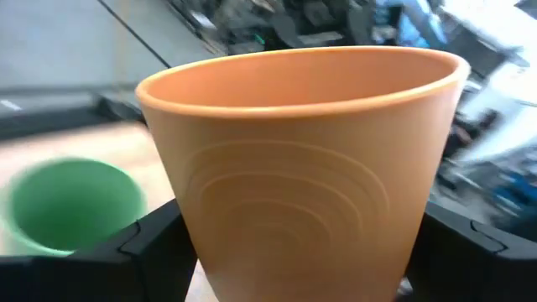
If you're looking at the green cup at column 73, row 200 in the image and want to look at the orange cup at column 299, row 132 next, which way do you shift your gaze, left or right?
right
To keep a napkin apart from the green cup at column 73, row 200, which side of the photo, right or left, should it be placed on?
right
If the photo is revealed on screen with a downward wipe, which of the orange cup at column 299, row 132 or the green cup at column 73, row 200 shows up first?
the orange cup
